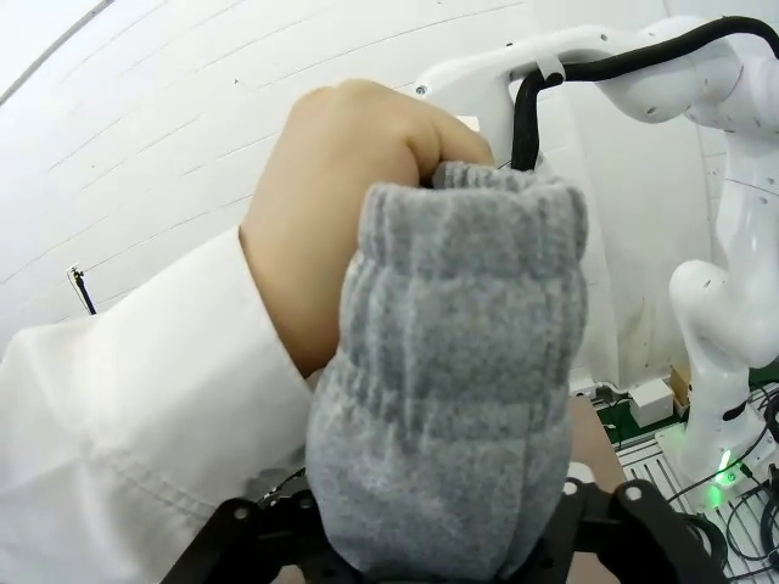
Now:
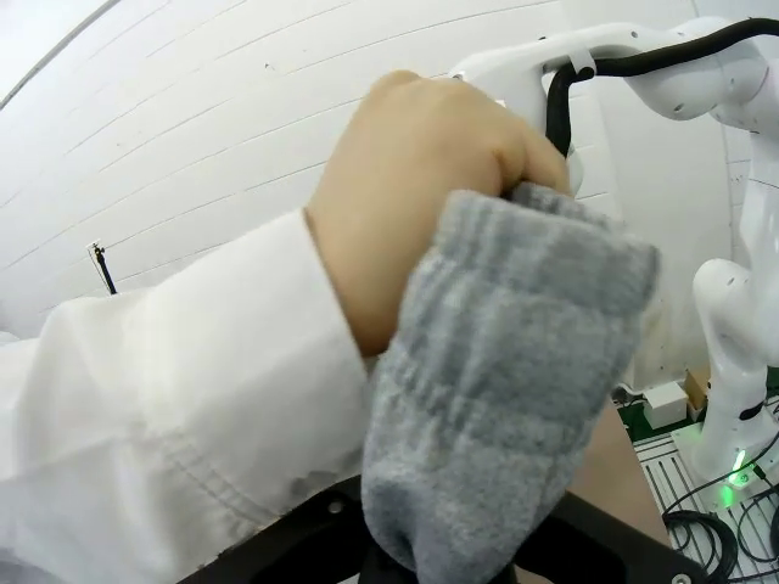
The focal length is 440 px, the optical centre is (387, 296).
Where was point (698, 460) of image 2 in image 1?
[683, 461]
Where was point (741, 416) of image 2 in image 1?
[725, 417]
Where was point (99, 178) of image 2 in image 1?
[76, 200]
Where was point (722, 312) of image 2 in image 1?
[700, 314]
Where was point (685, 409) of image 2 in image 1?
[672, 406]
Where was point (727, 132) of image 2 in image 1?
[702, 132]
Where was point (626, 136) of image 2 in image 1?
[600, 137]
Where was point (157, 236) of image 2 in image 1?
[136, 256]
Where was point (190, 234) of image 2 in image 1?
[168, 253]
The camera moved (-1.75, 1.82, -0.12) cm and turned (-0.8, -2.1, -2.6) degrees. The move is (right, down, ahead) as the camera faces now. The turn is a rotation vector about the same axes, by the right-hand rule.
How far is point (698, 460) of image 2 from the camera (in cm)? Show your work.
Match in image 1: (683, 461)
Lens distortion: too large to triangulate
Estimated depth ≈ 64.5 cm
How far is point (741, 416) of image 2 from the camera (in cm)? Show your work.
Match in image 1: (725, 417)
Lens distortion: too large to triangulate
Estimated depth ≈ 54.2 cm
